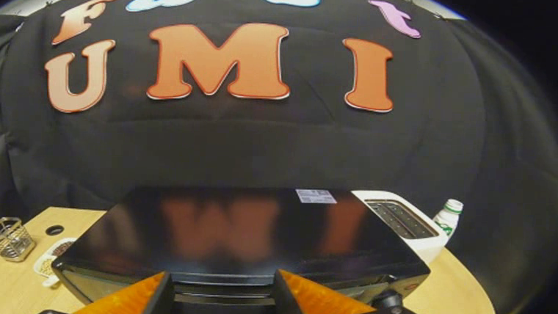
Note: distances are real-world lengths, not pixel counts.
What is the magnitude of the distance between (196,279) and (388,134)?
61.6 cm

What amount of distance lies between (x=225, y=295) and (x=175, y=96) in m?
0.520

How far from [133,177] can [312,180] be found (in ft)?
1.598

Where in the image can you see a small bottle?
[448,215]

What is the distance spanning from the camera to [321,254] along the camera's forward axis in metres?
0.192

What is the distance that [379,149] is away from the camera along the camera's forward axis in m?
0.621

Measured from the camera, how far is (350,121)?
1.931 ft

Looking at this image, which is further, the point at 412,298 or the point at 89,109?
the point at 89,109

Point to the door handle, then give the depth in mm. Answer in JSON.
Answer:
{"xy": [223, 297], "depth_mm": 140}

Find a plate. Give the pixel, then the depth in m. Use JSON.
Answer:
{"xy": [46, 258], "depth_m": 0.293}

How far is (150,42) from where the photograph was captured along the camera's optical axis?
0.476m

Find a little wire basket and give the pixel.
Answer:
[10, 238]

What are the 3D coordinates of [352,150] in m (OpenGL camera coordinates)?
(0.192, 0.024, -0.612)

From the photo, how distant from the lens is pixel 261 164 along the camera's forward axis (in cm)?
59.9

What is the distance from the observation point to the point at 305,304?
0.093 metres

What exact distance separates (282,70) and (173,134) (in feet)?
1.043

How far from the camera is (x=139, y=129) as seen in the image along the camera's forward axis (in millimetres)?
538

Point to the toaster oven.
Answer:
[247, 237]

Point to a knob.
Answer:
(388, 300)

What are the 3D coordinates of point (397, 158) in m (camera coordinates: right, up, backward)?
(0.343, 0.008, -0.635)

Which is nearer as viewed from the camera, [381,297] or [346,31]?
[381,297]

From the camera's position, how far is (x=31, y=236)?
1.160 ft

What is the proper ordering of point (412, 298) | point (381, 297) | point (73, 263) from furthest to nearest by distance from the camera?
point (412, 298) → point (381, 297) → point (73, 263)
